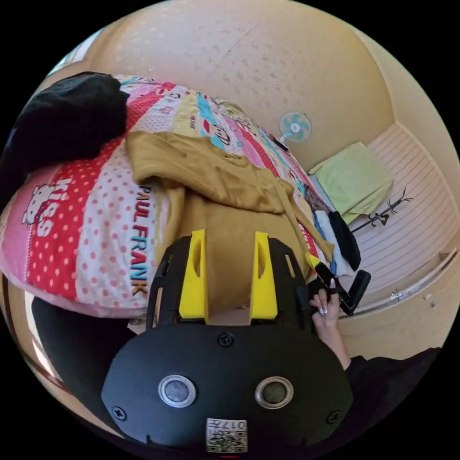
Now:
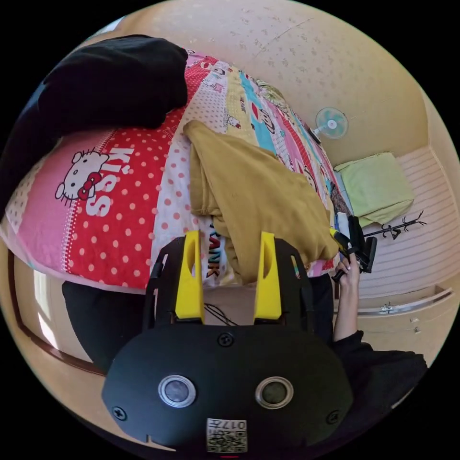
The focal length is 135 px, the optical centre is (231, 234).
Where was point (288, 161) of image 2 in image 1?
hidden
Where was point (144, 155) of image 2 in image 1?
[78, 183]
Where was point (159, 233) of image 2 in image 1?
[82, 248]
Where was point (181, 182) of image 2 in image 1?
[104, 201]
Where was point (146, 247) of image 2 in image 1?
[72, 262]
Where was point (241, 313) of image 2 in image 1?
hidden
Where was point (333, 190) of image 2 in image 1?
[307, 191]
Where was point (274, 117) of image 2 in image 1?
[231, 130]
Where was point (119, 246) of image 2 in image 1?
[53, 261]
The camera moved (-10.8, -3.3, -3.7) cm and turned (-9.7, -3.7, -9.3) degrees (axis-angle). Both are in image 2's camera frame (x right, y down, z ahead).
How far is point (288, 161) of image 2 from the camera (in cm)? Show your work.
Match in image 1: hidden, so can't triangulate
Depth by eye ≈ 51.8 cm
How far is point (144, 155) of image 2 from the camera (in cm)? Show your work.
Match in image 1: (78, 183)
Lens distortion: too large to triangulate
Depth by eye ≈ 16.8 cm
